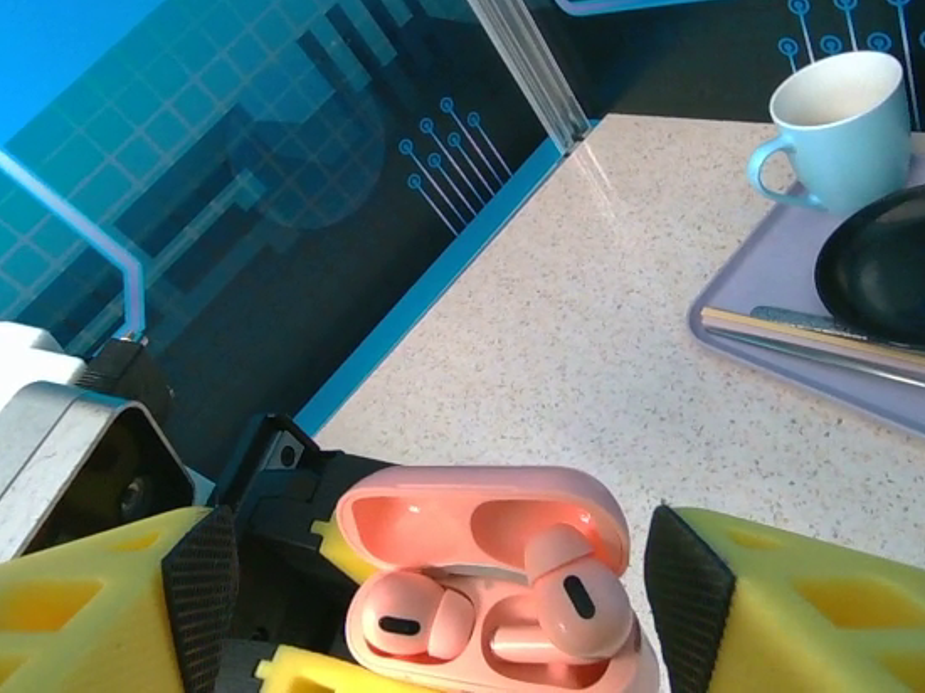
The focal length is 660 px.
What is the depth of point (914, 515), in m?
0.366
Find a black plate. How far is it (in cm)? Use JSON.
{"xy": [892, 264], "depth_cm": 45.5}
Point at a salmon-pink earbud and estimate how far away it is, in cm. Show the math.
Pixel: (414, 616)
Opposite edges: (365, 601), (470, 636)
Span in pixels = √((470 - 365)² + (636 - 601)²) = 111 px
True span ≈ 2.3 cm
Distance = focal length · true span / span in pixels = 660 · 2.3 / 111 = 13.7 cm
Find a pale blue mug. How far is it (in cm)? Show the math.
Pixel: (840, 155)
Opposite edges: (819, 208), (853, 52)
Span in pixels = √((853 - 819)² + (208 - 52)²) = 160 px
True span ≈ 11.6 cm
Distance = focal length · true span / span in pixels = 660 · 11.6 / 160 = 47.9 cm
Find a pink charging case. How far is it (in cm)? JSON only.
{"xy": [458, 525], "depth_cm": 12.7}
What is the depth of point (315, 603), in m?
0.175
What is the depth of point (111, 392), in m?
0.134
